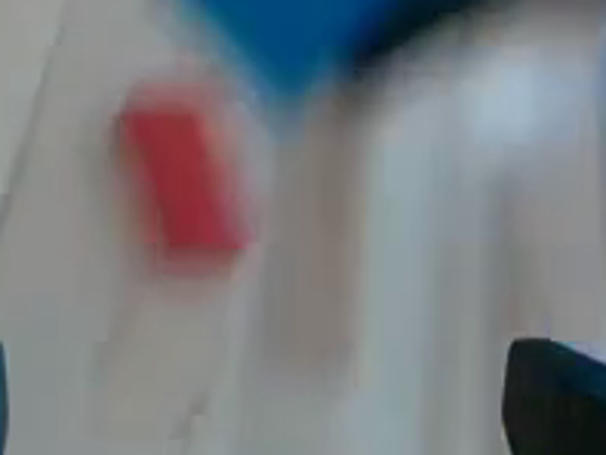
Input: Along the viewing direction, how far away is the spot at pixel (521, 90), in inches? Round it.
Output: It's 19 in away.
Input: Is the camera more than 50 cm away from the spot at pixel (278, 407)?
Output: no
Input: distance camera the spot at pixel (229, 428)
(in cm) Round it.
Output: The spot at pixel (229, 428) sits about 32 cm away.
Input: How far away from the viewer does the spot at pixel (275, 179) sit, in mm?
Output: Maybe 375 mm.
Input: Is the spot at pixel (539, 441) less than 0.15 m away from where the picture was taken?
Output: yes
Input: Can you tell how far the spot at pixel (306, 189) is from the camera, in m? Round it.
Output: Roughly 0.38 m from the viewpoint.
